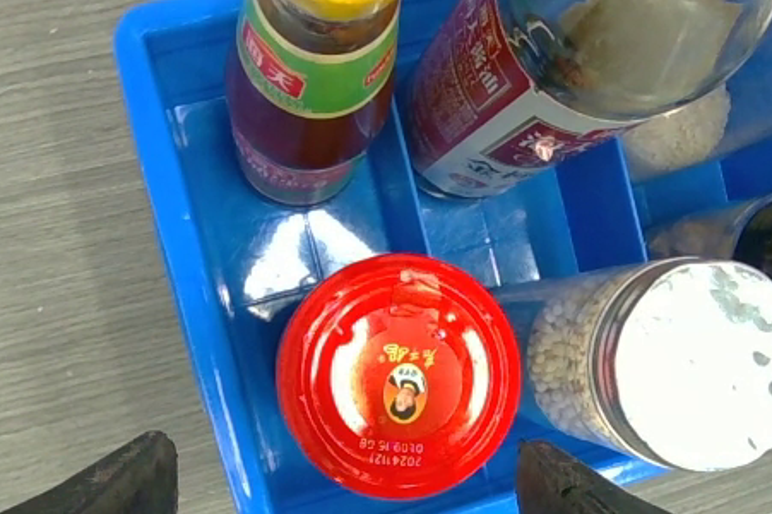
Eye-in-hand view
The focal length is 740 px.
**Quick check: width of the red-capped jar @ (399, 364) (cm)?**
About 6.5cm.

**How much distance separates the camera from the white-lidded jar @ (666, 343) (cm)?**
About 19.1cm.

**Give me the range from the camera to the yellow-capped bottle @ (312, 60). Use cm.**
About 16.8cm.

